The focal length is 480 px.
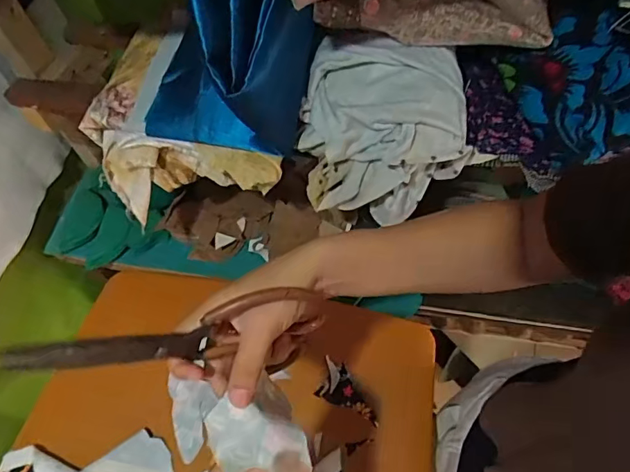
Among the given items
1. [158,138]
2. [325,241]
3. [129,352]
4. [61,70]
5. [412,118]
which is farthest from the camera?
[61,70]

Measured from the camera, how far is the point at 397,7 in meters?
0.490

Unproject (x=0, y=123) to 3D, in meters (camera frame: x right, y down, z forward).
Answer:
(-0.498, -0.178, 0.759)

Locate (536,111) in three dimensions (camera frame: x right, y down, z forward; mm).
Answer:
(238, -134, 508)

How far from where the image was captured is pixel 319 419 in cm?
55.6

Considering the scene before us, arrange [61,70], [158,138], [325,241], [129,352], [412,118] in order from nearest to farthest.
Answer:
1. [129,352]
2. [325,241]
3. [412,118]
4. [158,138]
5. [61,70]

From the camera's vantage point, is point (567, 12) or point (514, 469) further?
point (567, 12)

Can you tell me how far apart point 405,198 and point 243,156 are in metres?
0.199

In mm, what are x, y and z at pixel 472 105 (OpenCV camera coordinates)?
(182, -151, 547)

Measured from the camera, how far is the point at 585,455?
0.237 m

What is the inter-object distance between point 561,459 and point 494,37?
0.420 m

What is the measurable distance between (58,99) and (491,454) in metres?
0.711

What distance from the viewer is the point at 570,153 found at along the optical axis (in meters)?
0.470

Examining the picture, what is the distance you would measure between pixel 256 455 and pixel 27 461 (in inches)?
15.86

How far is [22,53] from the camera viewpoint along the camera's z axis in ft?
2.320

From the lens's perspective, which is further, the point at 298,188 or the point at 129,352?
the point at 298,188

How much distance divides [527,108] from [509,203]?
18.9cm

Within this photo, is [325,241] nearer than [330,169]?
Yes

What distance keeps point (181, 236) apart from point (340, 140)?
1.256ft

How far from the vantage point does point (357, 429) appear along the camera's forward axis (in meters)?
0.548

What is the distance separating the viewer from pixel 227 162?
565 millimetres

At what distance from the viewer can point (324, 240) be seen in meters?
0.341

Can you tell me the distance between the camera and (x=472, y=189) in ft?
2.487
